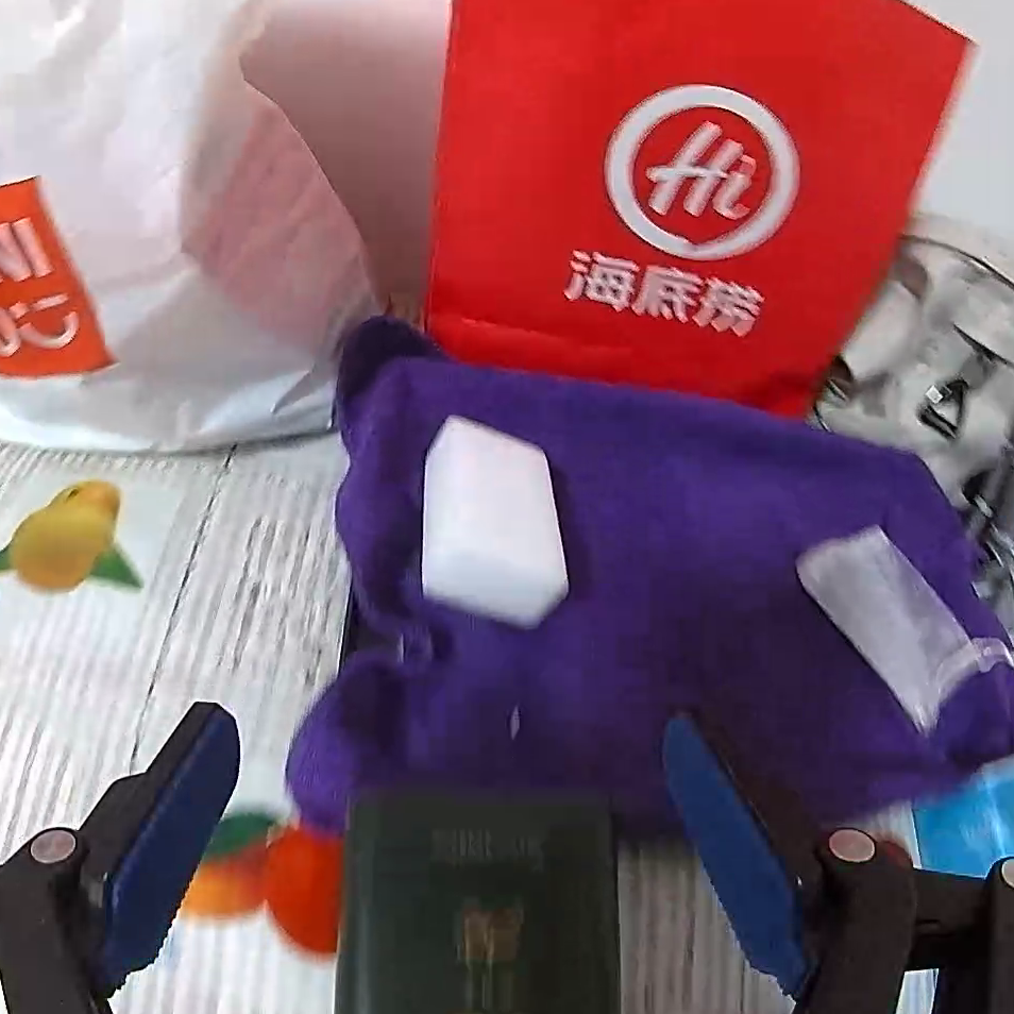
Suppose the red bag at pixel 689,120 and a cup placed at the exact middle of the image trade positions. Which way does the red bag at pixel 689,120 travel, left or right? left
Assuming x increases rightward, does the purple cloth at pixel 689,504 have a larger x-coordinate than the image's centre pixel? yes
